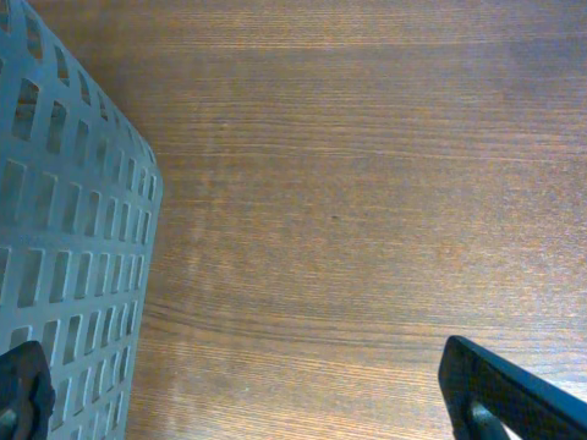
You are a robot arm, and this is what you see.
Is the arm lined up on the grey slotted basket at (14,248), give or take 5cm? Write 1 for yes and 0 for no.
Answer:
0
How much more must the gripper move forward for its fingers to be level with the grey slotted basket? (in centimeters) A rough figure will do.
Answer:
8
